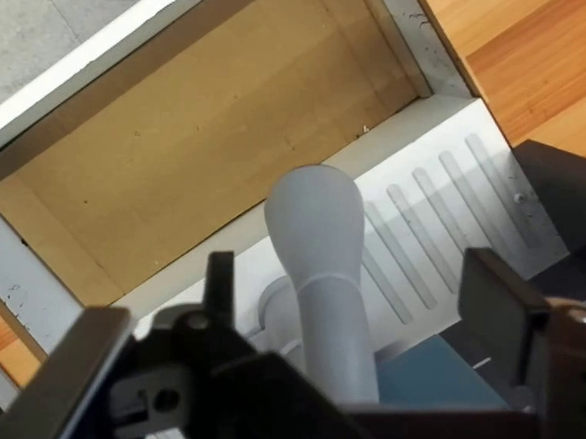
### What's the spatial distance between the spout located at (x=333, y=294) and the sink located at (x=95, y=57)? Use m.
A string stretched from the spout located at (x=333, y=294) to the sink located at (x=95, y=57) would measure 0.24 m.

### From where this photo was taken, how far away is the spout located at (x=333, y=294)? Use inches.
In this image, the depth of the spout located at (x=333, y=294) is roughly 7 in.

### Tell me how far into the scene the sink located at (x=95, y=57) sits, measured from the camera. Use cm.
Relative to the camera, the sink located at (x=95, y=57) sits at a depth of 34 cm.

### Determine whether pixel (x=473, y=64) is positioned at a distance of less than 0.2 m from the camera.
no

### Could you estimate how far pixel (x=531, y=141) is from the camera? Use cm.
Pixel (x=531, y=141) sits 34 cm from the camera.

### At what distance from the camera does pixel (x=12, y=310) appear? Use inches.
In camera coordinates, pixel (x=12, y=310) has a depth of 15 in.

